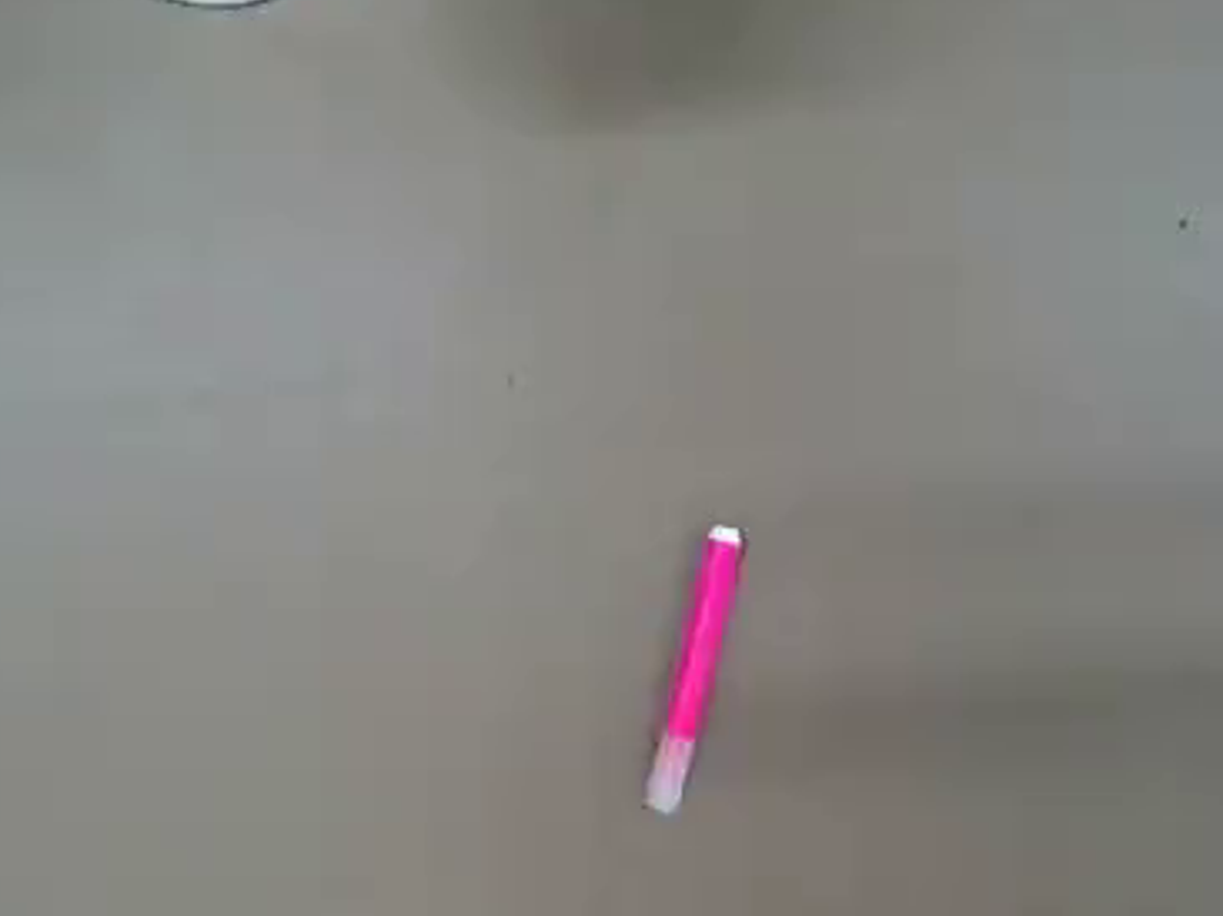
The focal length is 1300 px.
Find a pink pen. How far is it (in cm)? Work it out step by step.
Location: (726, 543)
Opposite edges: (662, 810), (730, 527)
Span in the image = sqrt((730 - 662)^2 + (810 - 527)^2) = 291 px
Physical span ≈ 13.3 cm
Depth = focal length * physical span / span in the image = 1300 * 13.3 / 291 = 59.4 cm
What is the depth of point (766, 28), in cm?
54.7
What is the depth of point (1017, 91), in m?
0.55
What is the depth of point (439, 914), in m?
0.61
